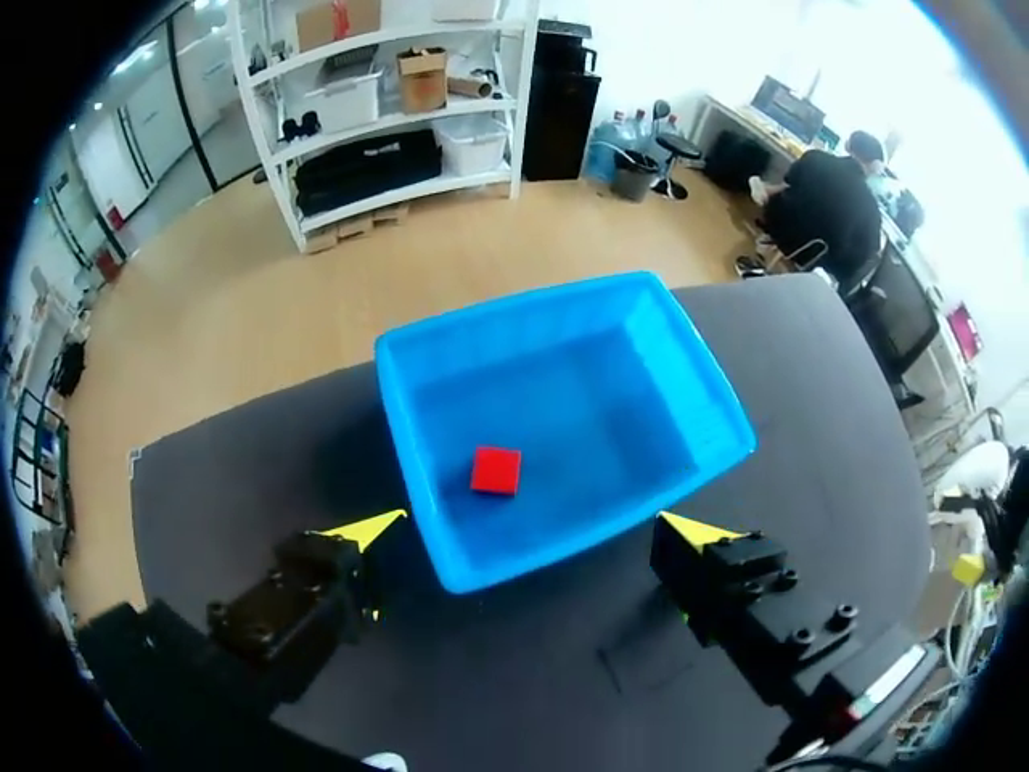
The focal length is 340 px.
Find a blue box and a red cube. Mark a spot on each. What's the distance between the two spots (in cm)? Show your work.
Blue box: at (708, 391), depth ≈ 23.4 cm
Red cube: at (496, 470), depth ≈ 21.5 cm
Gap in the image plane ≈ 16.6 cm
Depth gap = 23.4 − 21.5 = 1.9 cm
Straight-line distance = √(gap in the image plane² + depth gap²) = √(16.6² + 1.9²) = 16.7 cm
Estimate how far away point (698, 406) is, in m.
0.247
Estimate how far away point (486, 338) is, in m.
0.248
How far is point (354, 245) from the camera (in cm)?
130.4
